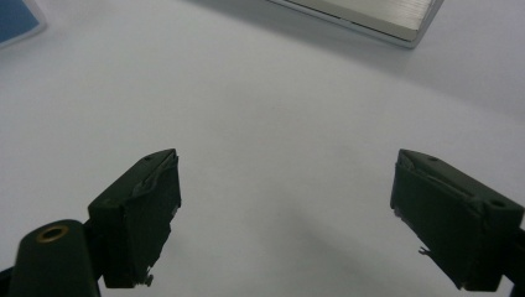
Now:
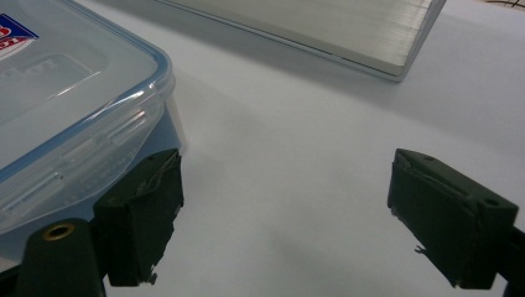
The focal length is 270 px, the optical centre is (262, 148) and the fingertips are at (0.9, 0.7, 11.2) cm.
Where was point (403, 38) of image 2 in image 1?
[417, 1]
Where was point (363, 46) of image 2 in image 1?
[374, 9]
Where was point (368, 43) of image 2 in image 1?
[380, 6]
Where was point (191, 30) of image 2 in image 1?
out of view
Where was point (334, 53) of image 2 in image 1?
[343, 17]
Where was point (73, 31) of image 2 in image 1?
out of view
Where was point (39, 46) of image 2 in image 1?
out of view
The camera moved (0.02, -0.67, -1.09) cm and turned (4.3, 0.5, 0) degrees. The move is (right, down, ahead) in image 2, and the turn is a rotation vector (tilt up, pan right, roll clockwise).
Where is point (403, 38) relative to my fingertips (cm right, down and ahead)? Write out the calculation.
Same point in image 1: (417, 1)
Lens distortion: small, but the shift is too small to rely on once the turn is undone
Depth by eye ≈ 24.8 cm
Right of the camera = (x - centre x) · depth / focal length = (403 - 262) · 24.8 / 270 = 13.0 cm
Down from the camera = (y - centre y) · depth / focal length = (38 - 148) · 24.8 / 270 = -10.1 cm
Offset = (right, down, depth) - fingertips = (13.0, -10.1, 24.8) - (0.9, 0.7, 11.2) = (12.1, -10.8, 13.6) cm
Is that point where the fingertips would close? no
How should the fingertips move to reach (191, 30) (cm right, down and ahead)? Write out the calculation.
Same point in image 1: out of view, so can't triangulate
Depth by eye ≈ 28.3 cm
Right of the camera = (x - centre x) · depth / focal length = (191 - 262) · 28.3 / 270 = -7.4 cm
Down from the camera = (y - centre y) · depth / focal length = (30 - 148) · 28.3 / 270 = -12.4 cm
Offset = (right, down, depth) - fingertips = (-7.4, -12.4, 28.3) - (0.9, 0.7, 11.2) = (-8.3, -13.1, 17.1) cm
Is that point where the fingertips would close? no
